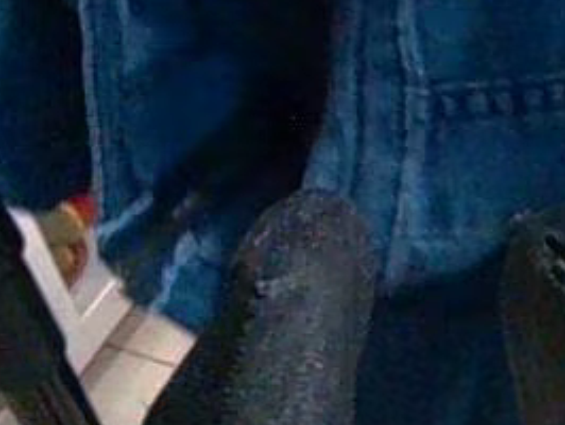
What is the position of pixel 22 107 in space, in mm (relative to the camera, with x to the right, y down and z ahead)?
(-107, -44, 368)

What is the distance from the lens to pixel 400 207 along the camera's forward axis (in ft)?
0.827

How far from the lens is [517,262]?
8.9 centimetres

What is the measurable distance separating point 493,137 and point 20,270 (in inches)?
5.56

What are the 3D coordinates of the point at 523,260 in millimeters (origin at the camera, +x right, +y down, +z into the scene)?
(24, 5, 86)

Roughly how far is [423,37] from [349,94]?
0.090ft

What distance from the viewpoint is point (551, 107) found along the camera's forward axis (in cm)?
23.6

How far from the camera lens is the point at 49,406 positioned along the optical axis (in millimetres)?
292

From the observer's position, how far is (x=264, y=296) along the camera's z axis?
0.075m

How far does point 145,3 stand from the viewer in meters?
0.295

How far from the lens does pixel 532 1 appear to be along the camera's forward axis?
0.759 feet

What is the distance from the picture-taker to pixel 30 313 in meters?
0.267

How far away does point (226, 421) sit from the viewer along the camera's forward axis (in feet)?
0.211

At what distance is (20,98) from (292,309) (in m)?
0.316

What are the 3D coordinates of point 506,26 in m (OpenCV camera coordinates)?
(0.063, -0.052, 0.235)
